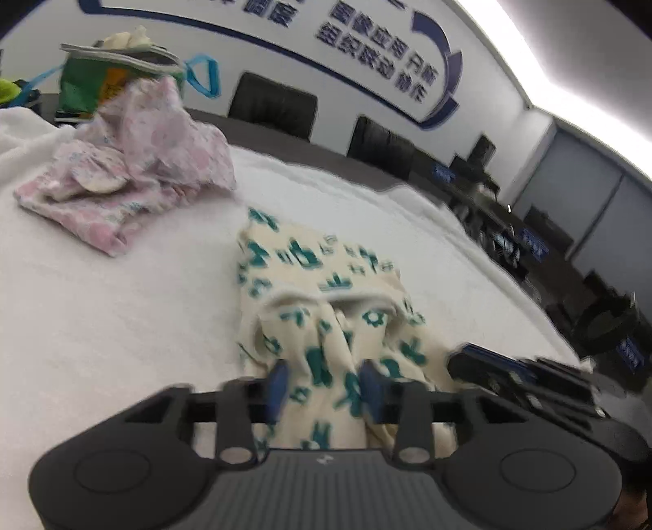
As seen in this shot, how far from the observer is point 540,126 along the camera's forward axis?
2.991 meters

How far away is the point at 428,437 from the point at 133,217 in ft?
0.828

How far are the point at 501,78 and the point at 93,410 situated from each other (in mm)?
4468

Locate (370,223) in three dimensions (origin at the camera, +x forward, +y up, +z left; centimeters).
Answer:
(50.2, 12.2, -7.6)

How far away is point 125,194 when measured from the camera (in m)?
0.203

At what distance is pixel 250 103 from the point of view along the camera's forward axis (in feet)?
4.286

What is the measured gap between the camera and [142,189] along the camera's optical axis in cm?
21.4

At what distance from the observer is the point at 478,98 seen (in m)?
2.794

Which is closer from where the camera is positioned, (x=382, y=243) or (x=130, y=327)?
(x=130, y=327)

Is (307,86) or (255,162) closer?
(255,162)

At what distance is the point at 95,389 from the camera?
0.116 metres

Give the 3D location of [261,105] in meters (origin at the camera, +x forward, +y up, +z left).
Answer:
(1.337, 0.990, 0.339)

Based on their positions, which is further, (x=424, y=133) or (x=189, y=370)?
(x=424, y=133)

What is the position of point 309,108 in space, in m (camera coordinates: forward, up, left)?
(1.453, 1.034, 0.093)

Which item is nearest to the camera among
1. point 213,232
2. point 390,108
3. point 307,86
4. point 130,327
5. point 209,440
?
point 209,440

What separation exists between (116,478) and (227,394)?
0.157ft

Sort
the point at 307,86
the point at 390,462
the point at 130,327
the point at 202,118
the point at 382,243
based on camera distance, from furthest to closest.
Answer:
the point at 307,86
the point at 202,118
the point at 382,243
the point at 130,327
the point at 390,462

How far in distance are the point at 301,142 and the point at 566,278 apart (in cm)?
201.3

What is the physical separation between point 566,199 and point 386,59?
2993 mm

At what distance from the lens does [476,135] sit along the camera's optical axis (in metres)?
3.222

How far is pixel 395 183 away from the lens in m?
1.025

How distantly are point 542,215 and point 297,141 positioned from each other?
2.360 metres

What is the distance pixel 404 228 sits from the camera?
58.0cm
